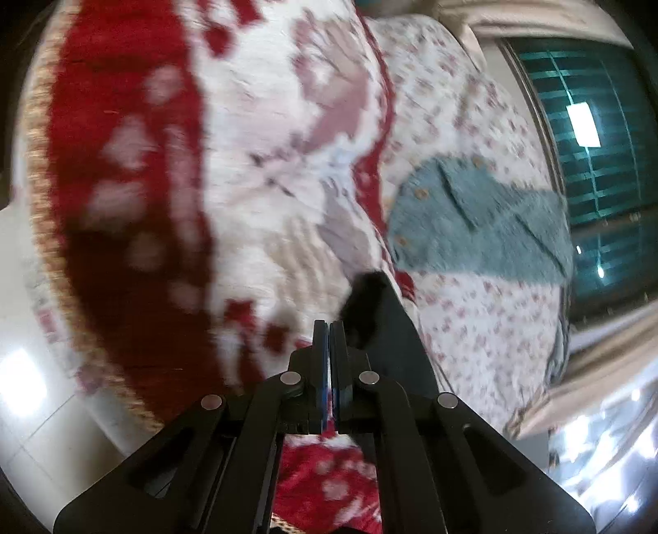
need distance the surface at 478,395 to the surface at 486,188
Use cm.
68.8 centimetres
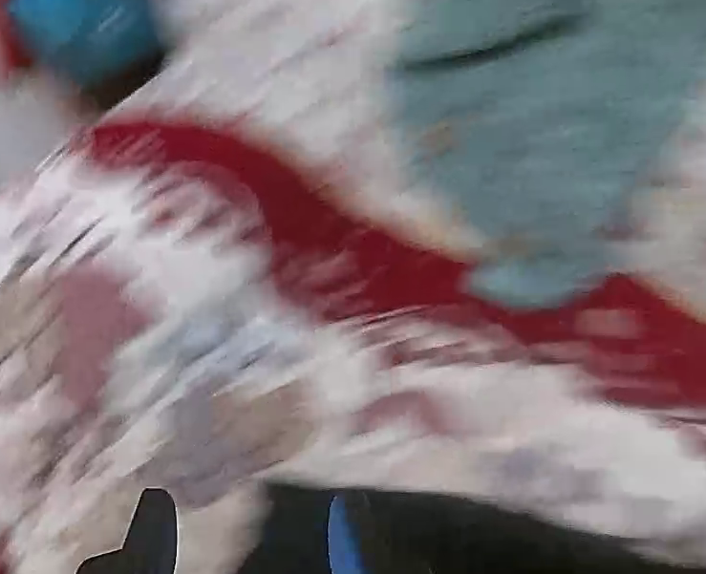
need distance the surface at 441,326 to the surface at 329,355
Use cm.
7.5 centimetres
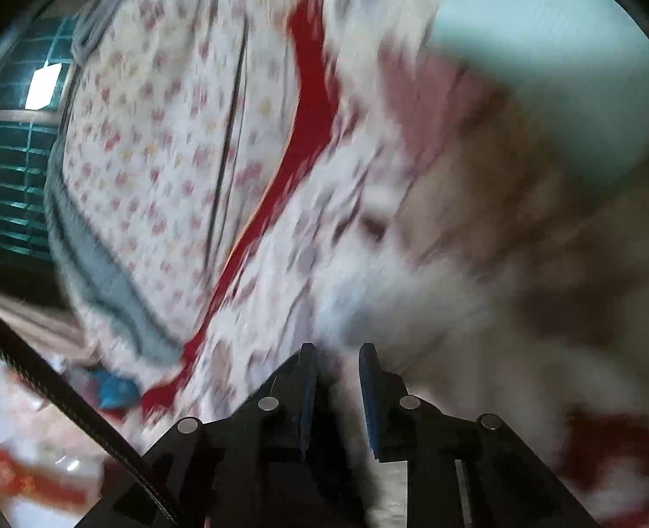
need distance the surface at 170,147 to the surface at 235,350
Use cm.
38.9 centimetres
